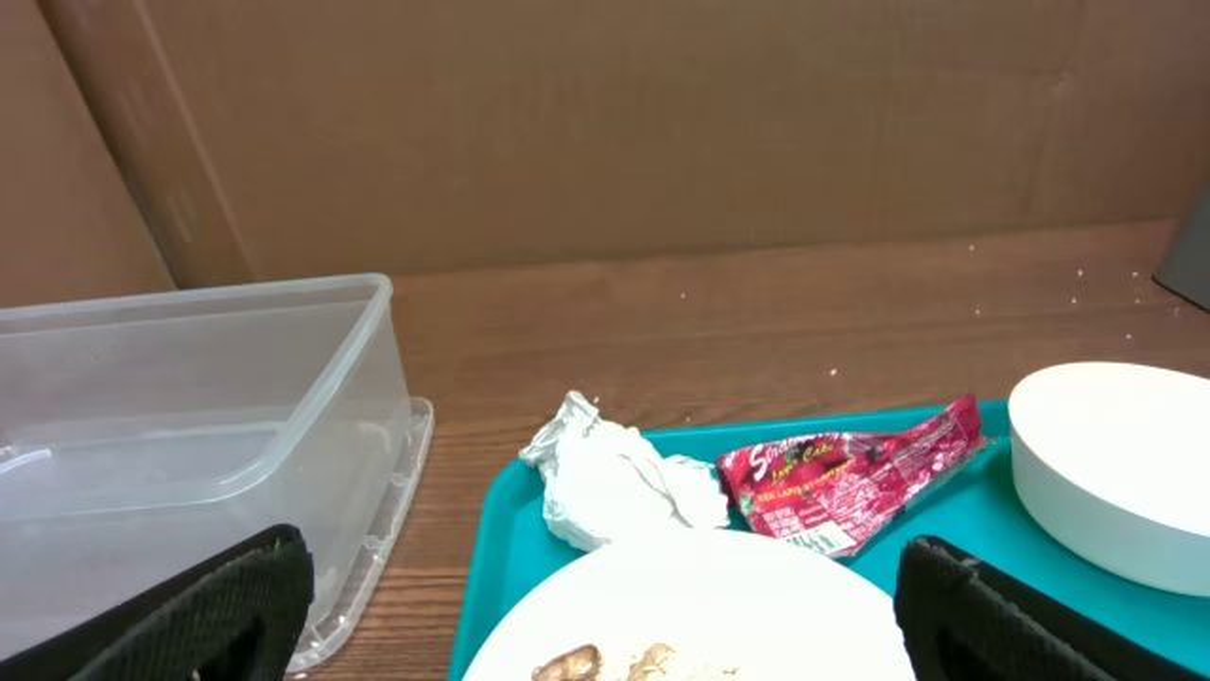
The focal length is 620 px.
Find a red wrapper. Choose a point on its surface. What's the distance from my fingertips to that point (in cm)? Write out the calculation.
Where the fingertips would meet: pixel (601, 560), depth ≈ 9.5 cm
Red wrapper: pixel (821, 488), depth ≈ 30.3 cm
Ahead = object depth - fingertip depth = 30.3 - 9.5 = 20.8 cm
Right of the fingertips ≈ 10.7 cm
Down from the fingertips ≈ 3.8 cm
Total distance = sqrt(ahead^2 + right^2 + down^2) = sqrt(20.8^2 + 10.7^2 + 3.8^2) = 23.7 cm
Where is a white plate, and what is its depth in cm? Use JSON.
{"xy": [725, 594], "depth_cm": 25.6}
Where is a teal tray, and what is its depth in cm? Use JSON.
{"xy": [972, 511], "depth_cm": 29.9}
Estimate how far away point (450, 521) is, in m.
0.334
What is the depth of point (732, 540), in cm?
26.8
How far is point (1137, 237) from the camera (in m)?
0.543
